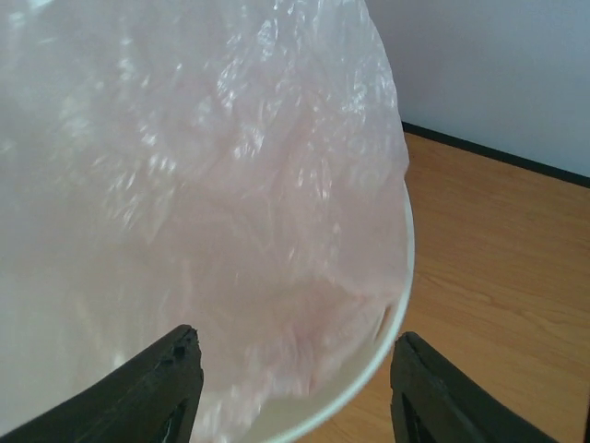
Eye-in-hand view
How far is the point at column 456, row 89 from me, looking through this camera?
45.8 cm.
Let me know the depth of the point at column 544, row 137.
46.8 cm.
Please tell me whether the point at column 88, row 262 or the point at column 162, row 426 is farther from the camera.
The point at column 88, row 262.
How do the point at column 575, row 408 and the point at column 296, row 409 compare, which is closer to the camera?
The point at column 296, row 409.
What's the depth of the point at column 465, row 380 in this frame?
6.5 cm.
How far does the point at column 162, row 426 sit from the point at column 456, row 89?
49.6 cm.
